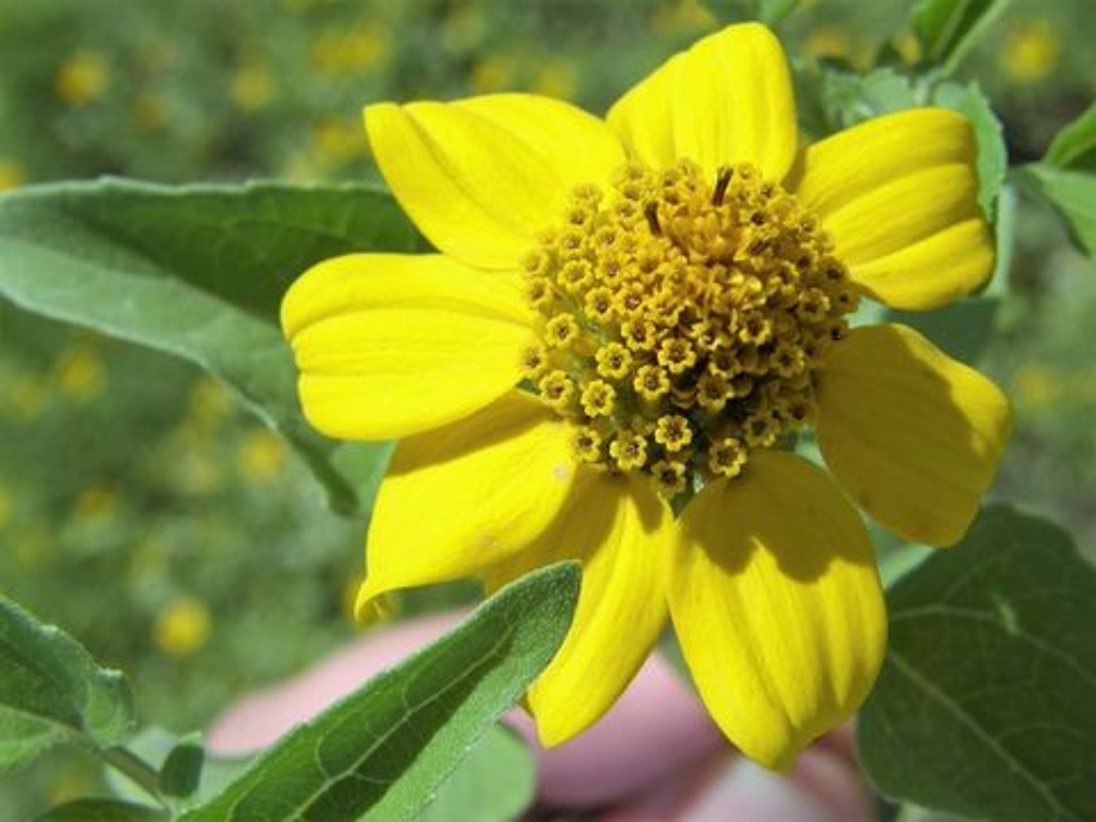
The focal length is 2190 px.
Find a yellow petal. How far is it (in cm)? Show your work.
Location: (777, 606)
Edges: (766, 453), (788, 766)
Apparent span = sqrt((788 - 766)^2 + (766 - 453)^2) = 314 px
Actual span: about 1.5 cm
Depth = focal length * actual span / apparent span = 2190 * 1.5 / 314 = 10.5 cm
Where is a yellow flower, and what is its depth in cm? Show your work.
Location: (681, 313)
Edges: (366, 129), (955, 540)
Apparent span = sqrt((955 - 366)^2 + (540 - 129)^2) = 718 px
Actual span: about 3.5 cm
Depth = focal length * actual span / apparent span = 2190 * 3.5 / 718 = 10.7 cm
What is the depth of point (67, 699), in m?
0.100
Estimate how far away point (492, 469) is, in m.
0.105
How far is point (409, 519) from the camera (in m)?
0.104
